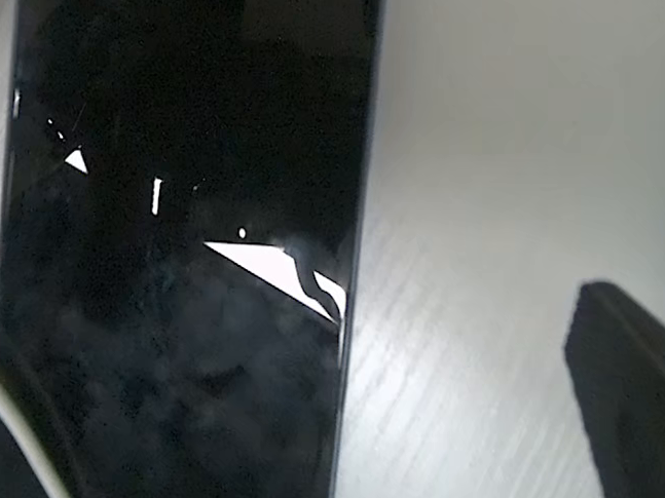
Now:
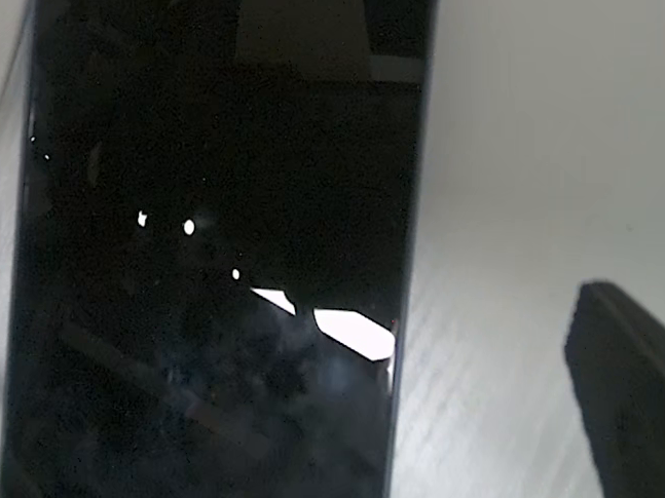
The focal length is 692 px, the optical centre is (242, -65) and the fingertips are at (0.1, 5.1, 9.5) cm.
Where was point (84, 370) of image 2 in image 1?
[69, 247]
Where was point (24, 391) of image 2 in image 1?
[14, 271]
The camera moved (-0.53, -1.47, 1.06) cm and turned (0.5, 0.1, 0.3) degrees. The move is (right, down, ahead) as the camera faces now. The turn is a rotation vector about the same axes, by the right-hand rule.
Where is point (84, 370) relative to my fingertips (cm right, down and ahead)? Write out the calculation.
Match in image 1: (69, 247)
Lens distortion: small
With the camera's turn undone = (69, 247) rotated by (-0.5, -0.1, -0.3) degrees = (69, 255)
Parallax in y = 255 - 370 = -115 px
Pixels from centre = 255 - (-65) = 320 px
Depth = (focal length · move down - pixels from centre · move ahead) / parallax = (692 · (-1.47) - 320 · 1.06) / (-115) = (-1017.24 - 339.2) / (-115) = -1356.44 / (-115) = 11.8 cm
Right of the camera ≈ -2.7 cm
Down from the camera ≈ 6.9 cm
Offset = (right, down, depth) - fingertips = (-2.7, 6.9, 11.8) - (0.1, 5.1, 9.5) = (-2.8, 1.8, 2.3) cm
Between the fingers? no
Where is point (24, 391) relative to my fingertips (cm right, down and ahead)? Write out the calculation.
Match in image 1: (14, 271)
Lens distortion: small
With the camera's turn undone = (14, 271) rotated by (-0.5, -0.1, -0.3) degrees = (13, 280)
Parallax in y = 280 - 391 = -111 px
Pixels from centre = 280 - (-65) = 345 px
Depth = (focal length · move down - pixels from centre · move ahead) / parallax = (692 · (-1.47) - 345 · 1.06) / (-111) = (-1017.24 - 365.7) / (-111) = -1382.94 / (-111) = 12.5 cm
Right of the camera ≈ -4.0 cm
Down from the camera ≈ 7.7 cm
Offset = (right, down, depth) - fingertips = (-4.0, 7.7, 12.5) - (0.1, 5.1, 9.5) = (-4.1, 2.6, 3.0) cm
Between the fingers? no
